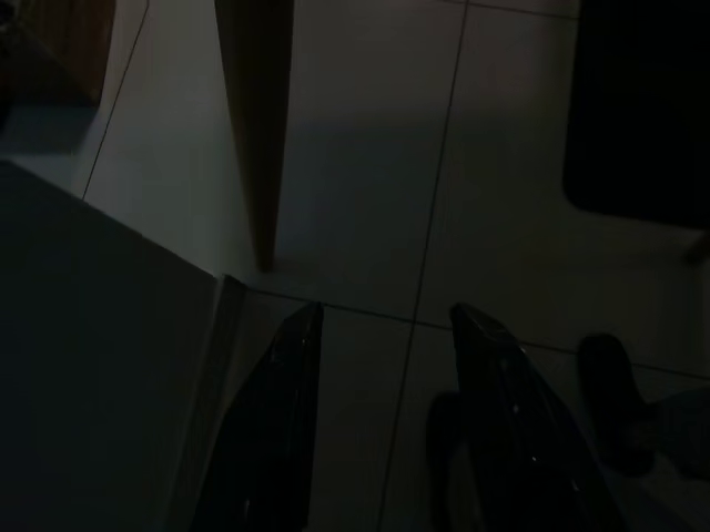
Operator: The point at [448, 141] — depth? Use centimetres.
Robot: 78.8
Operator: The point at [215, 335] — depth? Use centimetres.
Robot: 65.6
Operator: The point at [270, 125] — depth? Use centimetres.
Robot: 39.4
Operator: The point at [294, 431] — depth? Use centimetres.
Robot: 7.1
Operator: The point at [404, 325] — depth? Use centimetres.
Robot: 72.6
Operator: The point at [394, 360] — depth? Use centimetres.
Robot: 71.6
